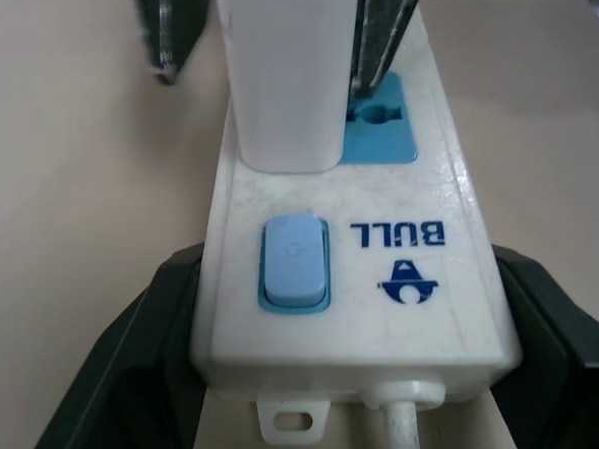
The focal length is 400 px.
Input: Compare the depth of pixel (503, 426) and pixel (408, 433); which is closer to the camera?
Output: Pixel (408, 433).
Input: I need to know if the switch seen at (294, 262) is closer than 4 centimeters to the camera. (Y/N)
Output: N.
Input: Would pixel (492, 279) be farther from the viewpoint than pixel (396, 133)? (Y/N)
Output: N.
